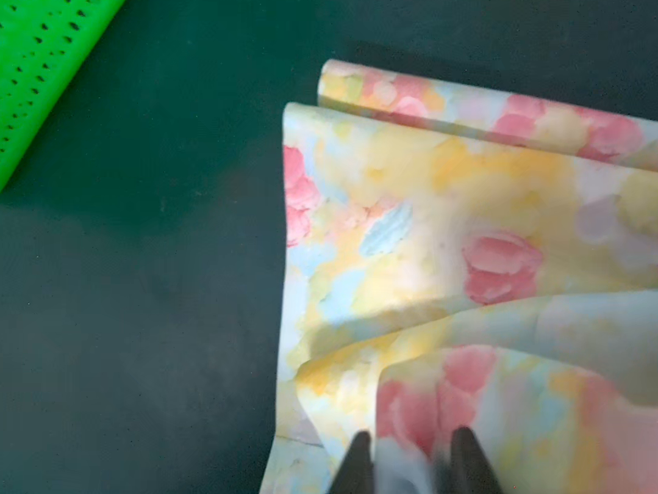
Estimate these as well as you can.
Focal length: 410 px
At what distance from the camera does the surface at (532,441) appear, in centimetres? 8.7 centimetres
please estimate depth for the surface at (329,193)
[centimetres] 16.5 centimetres
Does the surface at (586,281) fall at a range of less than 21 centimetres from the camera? Yes
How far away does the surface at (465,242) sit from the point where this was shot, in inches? 5.6 inches
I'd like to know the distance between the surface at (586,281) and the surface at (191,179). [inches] 7.2 inches
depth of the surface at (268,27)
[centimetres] 18.9 centimetres
